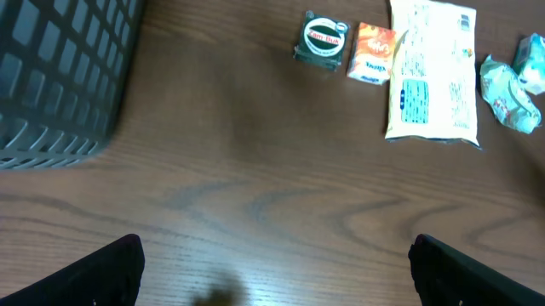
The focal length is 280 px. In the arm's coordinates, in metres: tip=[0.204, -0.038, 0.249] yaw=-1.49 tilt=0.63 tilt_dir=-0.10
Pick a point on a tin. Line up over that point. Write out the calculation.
Tin: at (324, 40)
Where the gripper would land: (247, 212)
Gap right in the picture ~ 0.094 m
Gap up in the picture ~ 0.225 m
Picture right, in the arm's axes = (cos(yaw), sin(yaw)) = (cos(-1.49), sin(-1.49)) = (0.081, -0.997)
Picture up, in the arm's axes = (-sin(yaw), cos(yaw)) = (0.997, 0.081)
Move = gap right * picture right + gap up * picture up = 0.094 * (0.081, -0.997) + 0.225 * (0.997, 0.081) = (0.232, -0.075) m
Target = tip + move = (0.204, -0.038) + (0.232, -0.075) = (0.436, -0.113) m
Distance to move = sqrt(0.232**2 + (-0.075)**2) = 0.244 m
Lined up to begin with (within 0.02 m)? 0.244 >= 0.02, so no
